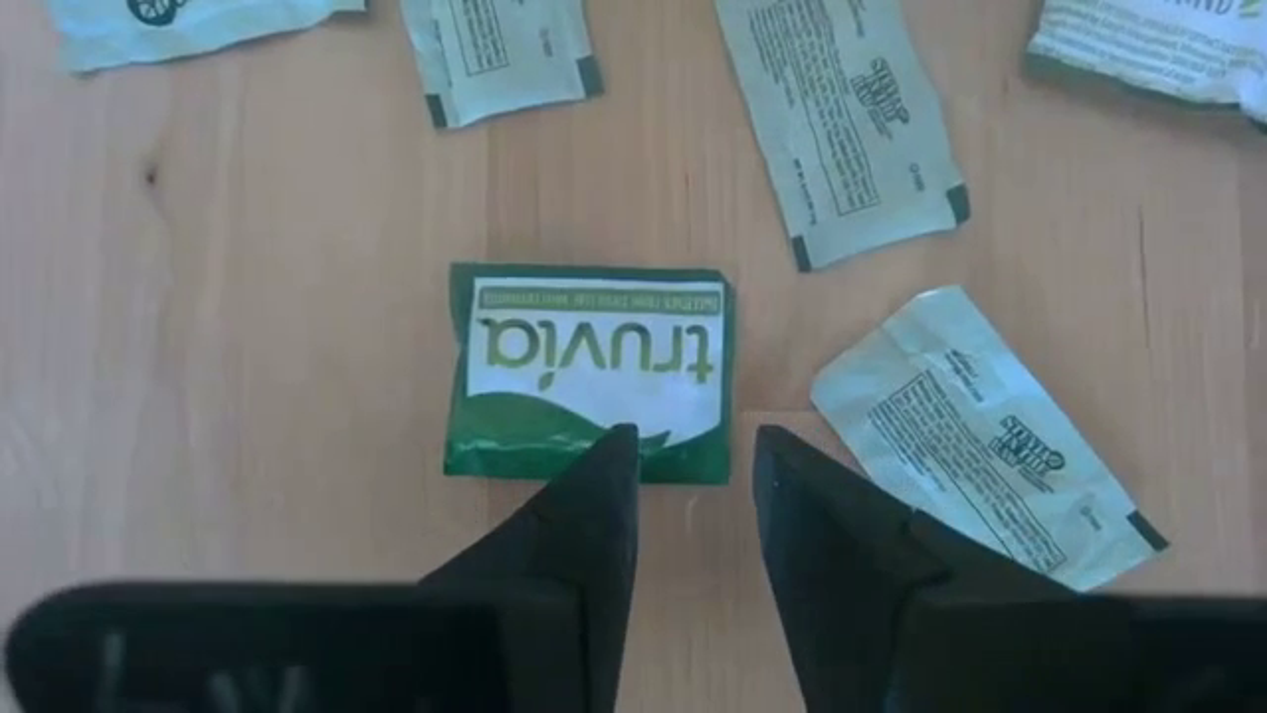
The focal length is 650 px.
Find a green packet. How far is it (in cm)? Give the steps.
Pixel: (596, 345)
Opposite edges: (455, 370), (730, 377)
Size in the image = √((730 − 455)² + (377 − 370)²) = 275 px
Real size ≈ 5.0 cm
Depth = focal length × real size ÷ size in the image = 650 × 5.0 ÷ 275 = 11.8 cm
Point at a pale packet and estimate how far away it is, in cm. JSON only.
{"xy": [1176, 48], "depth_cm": 11.7}
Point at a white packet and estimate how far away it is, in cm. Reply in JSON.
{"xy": [503, 56], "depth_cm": 12.0}
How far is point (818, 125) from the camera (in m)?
0.119
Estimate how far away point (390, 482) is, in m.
0.120
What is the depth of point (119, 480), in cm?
12.1
